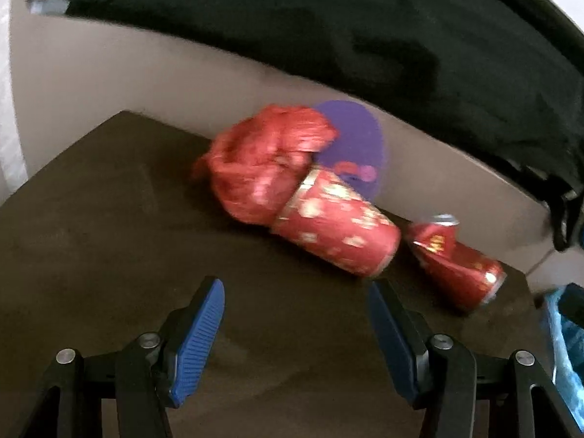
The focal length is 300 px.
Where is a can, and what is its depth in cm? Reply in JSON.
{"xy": [459, 263], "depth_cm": 23.4}
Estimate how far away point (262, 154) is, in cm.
21.0
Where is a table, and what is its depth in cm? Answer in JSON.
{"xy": [98, 263], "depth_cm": 16.6}
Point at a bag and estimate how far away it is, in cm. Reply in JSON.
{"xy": [264, 171], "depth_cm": 20.8}
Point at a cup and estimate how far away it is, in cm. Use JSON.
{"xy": [337, 229], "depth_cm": 20.2}
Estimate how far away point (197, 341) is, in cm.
8.4
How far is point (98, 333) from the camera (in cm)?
13.4
